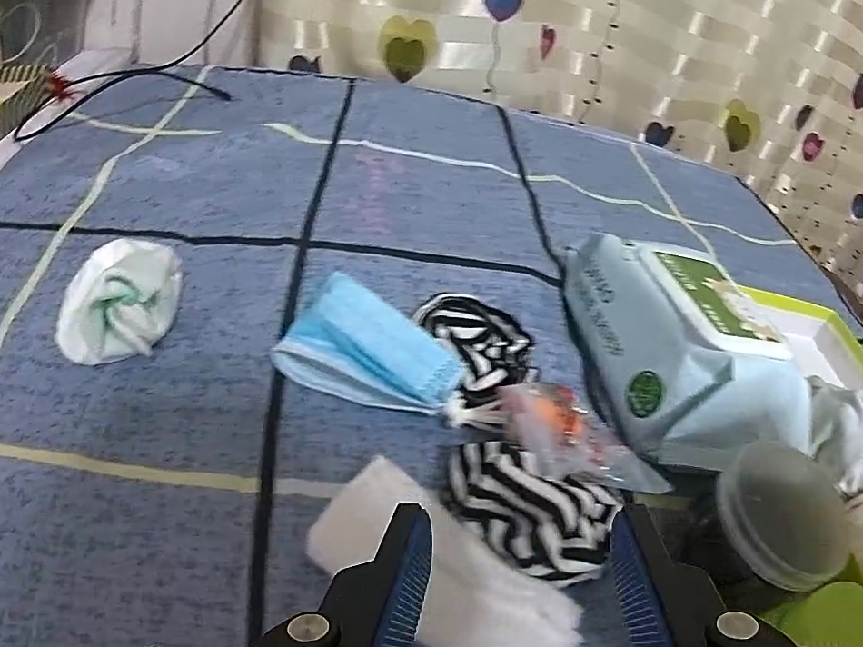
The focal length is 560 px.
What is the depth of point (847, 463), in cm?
27.6
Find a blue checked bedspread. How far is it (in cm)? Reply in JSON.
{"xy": [64, 541], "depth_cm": 15.7}
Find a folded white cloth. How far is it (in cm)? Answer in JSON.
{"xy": [446, 586], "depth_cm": 18.7}
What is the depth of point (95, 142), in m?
0.319
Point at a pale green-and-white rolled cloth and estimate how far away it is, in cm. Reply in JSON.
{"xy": [119, 303], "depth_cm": 19.6}
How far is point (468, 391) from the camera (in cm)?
25.6
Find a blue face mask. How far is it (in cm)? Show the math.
Position in the image: (362, 349)
Opposite edges: (345, 400), (405, 315)
Apparent size = √((405 - 345)² + (400 - 315)²) = 104 px
Real size ≈ 4.7 cm
Distance from the camera = focal length · real size / apparent size = 560 · 4.7 / 104 = 25.3 cm
